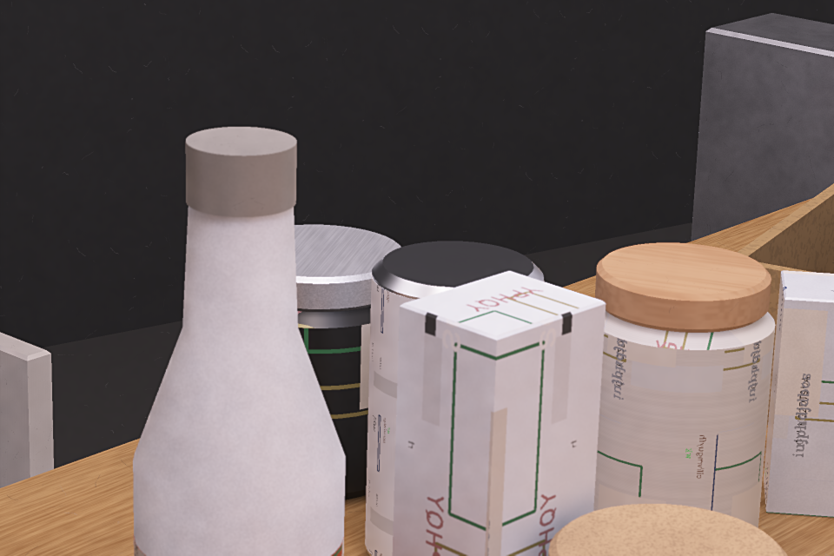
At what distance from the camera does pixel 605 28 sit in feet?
12.205

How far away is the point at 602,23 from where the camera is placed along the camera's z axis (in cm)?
371.4

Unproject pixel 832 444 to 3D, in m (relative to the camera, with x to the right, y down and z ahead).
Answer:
(0.172, 0.069, 0.942)

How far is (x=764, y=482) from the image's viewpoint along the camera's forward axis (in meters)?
0.983

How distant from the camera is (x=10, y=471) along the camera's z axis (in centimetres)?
255.4

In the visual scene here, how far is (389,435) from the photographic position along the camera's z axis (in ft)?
2.850

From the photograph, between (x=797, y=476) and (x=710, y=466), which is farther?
(x=797, y=476)

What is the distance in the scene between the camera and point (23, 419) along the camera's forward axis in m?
2.515

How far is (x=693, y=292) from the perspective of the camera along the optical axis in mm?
832

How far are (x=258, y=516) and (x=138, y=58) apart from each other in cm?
266.6

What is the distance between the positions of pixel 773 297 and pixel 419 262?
228 millimetres

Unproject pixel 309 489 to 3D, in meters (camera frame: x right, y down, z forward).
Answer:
(-0.029, 0.058, 0.625)

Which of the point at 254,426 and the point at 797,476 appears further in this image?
the point at 797,476

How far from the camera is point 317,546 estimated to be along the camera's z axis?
633 mm

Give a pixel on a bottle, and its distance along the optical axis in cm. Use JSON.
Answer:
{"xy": [240, 375], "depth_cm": 61.7}

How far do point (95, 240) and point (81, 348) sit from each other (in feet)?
0.517

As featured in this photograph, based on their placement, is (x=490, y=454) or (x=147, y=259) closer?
(x=490, y=454)

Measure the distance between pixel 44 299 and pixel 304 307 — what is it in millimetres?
2384
